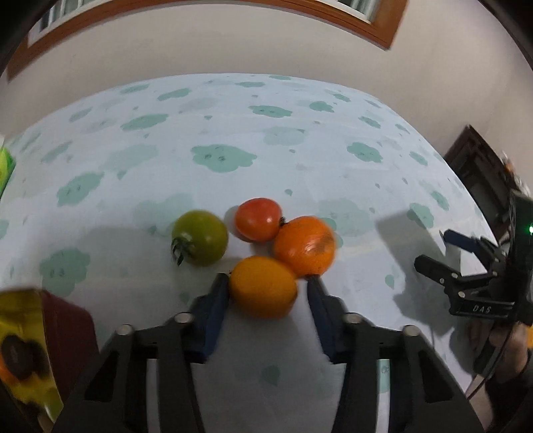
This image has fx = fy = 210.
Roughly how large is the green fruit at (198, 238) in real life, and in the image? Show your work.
Physical size ≈ 3.4 cm
Endpoints: (172, 238), (228, 238)
Size in the image = 228 − 172 = 56 px
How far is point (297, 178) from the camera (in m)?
0.200
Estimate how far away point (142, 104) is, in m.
0.247
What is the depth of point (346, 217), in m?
0.185
